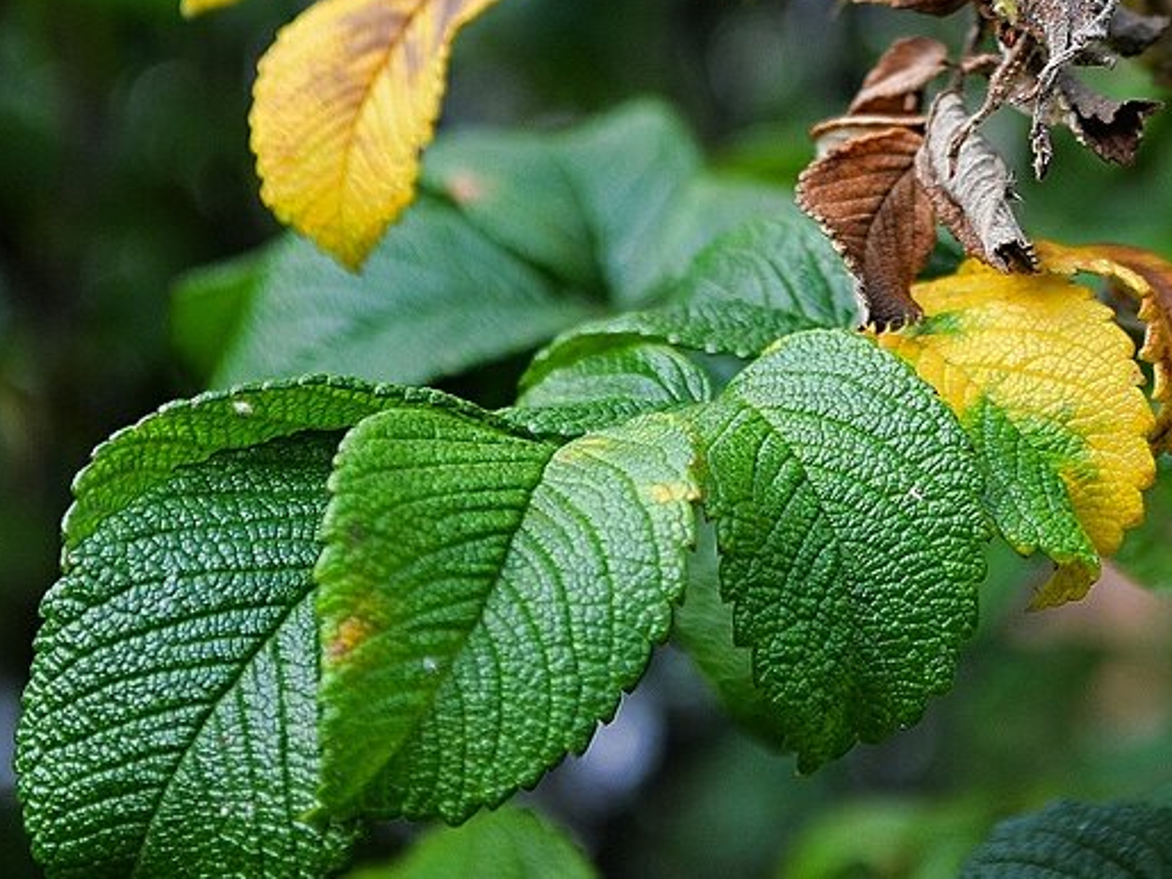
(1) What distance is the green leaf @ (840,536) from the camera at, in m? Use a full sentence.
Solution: In this image, the depth of the green leaf @ (840,536) is roughly 0.213 meters.
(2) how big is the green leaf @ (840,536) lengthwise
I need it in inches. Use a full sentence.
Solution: The real-world length of the green leaf @ (840,536) comes to approximately 1.1 inches.
